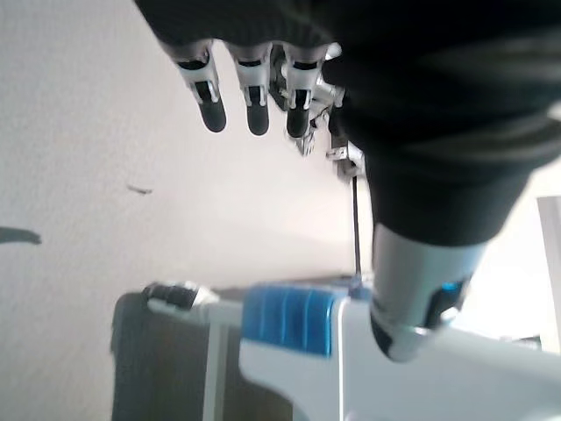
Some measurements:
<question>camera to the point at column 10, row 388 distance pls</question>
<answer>approx. 42.1cm</answer>
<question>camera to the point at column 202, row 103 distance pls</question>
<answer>approx. 15.3cm</answer>
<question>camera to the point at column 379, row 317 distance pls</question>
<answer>approx. 11.3cm</answer>
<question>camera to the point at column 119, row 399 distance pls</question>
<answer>approx. 55.1cm</answer>
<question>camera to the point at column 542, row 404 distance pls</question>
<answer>approx. 20.8cm</answer>
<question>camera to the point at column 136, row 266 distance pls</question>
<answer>approx. 58.3cm</answer>
